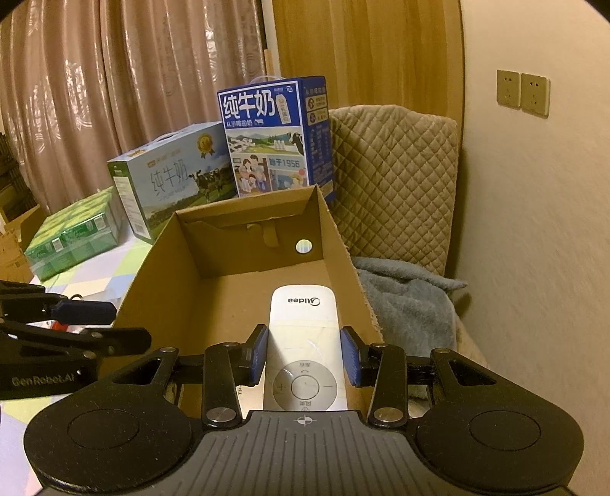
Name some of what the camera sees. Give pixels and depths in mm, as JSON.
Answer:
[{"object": "quilted chair", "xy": [393, 183], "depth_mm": 663}, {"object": "grey towel", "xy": [412, 301], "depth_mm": 647}, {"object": "open cardboard box", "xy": [236, 225], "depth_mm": 393}, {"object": "white Midea remote", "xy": [303, 332], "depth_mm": 136}]

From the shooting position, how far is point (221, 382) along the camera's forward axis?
72 millimetres

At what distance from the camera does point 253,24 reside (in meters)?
0.989

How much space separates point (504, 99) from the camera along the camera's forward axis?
1.494 feet

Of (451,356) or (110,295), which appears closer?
(451,356)

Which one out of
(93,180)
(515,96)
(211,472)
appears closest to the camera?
(211,472)

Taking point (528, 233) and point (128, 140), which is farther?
point (128, 140)

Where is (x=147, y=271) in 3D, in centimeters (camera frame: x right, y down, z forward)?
(-17.3, 0.8, 27.8)

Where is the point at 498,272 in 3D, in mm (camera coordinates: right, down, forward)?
(515, 23, 639)

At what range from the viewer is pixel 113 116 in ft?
3.653

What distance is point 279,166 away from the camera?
550 millimetres

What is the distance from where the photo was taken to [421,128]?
1.944 feet

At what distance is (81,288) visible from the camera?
46.0 cm

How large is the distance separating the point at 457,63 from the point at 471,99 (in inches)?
4.25

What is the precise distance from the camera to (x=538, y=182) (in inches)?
17.18

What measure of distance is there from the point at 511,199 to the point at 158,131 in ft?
5.074

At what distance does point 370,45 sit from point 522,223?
54.4 centimetres

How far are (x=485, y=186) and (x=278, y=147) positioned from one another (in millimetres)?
542
